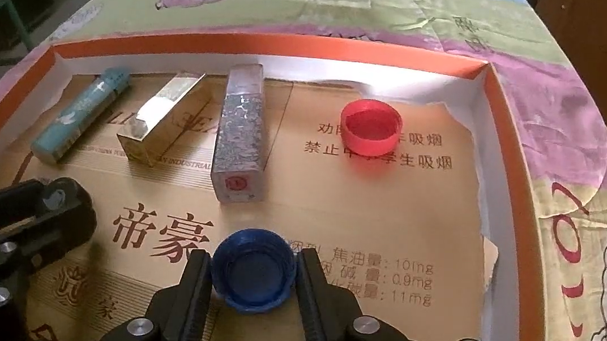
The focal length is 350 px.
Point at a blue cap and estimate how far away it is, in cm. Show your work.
Position in the image: (255, 268)
Opposite edges: (253, 228), (253, 312)
Apparent span = 312 - 228 = 84 px
Physical span ≈ 3.0 cm
Depth = focal length × physical span / apparent span = 350 × 3.0 / 84 = 12.5 cm
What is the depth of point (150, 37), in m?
0.204
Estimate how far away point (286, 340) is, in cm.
11.4
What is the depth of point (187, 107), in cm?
18.2
